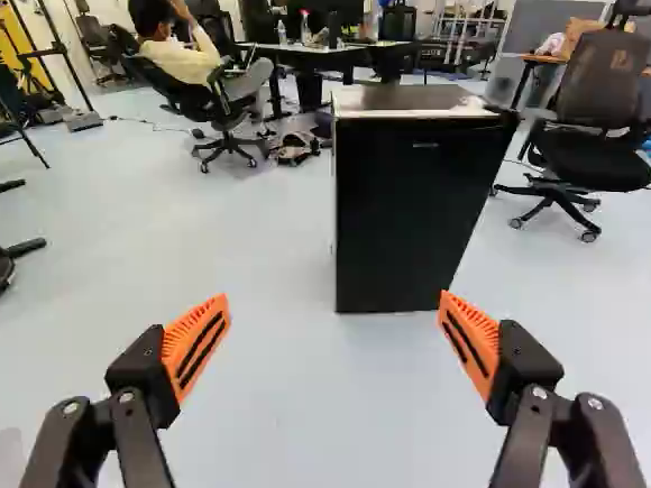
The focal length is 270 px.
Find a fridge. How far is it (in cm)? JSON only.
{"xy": [413, 213], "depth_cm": 84.0}
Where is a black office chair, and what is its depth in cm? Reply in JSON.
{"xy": [599, 119], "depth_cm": 140.7}
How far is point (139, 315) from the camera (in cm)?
115.1
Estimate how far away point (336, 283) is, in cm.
104.4
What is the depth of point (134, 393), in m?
0.103
